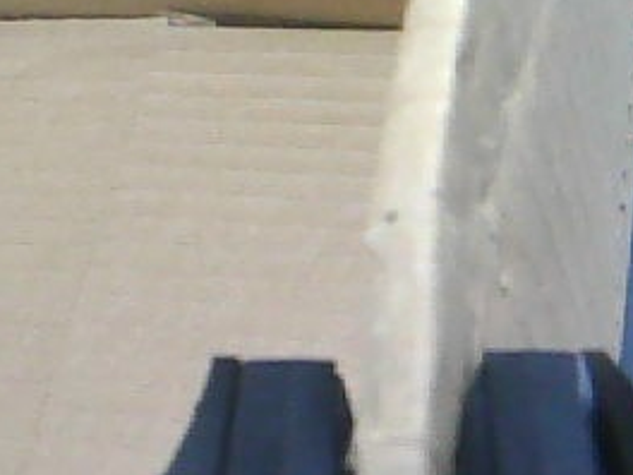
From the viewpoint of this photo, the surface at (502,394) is 9.6 centimetres away.
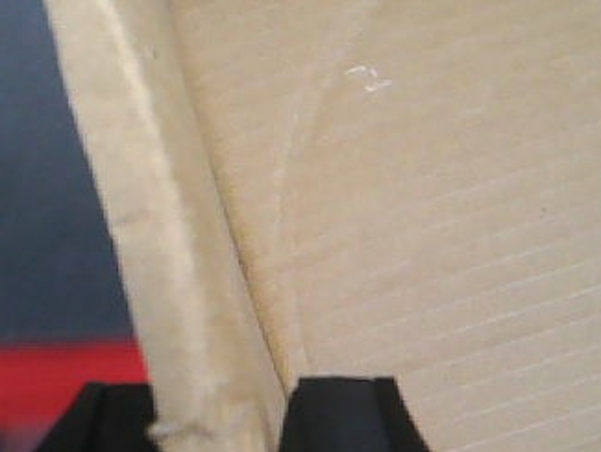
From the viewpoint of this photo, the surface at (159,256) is 9.5 centimetres away.
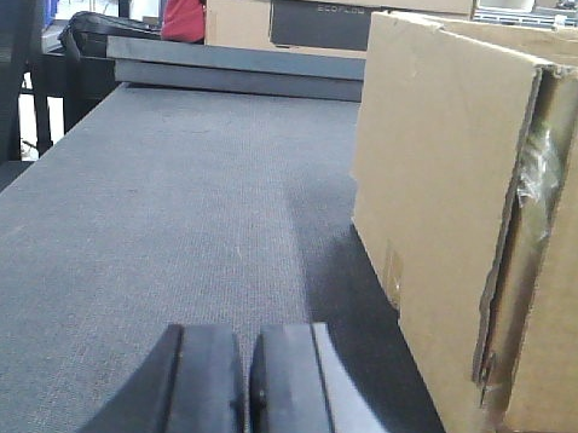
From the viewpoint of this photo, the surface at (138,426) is 7.7 centimetres away.
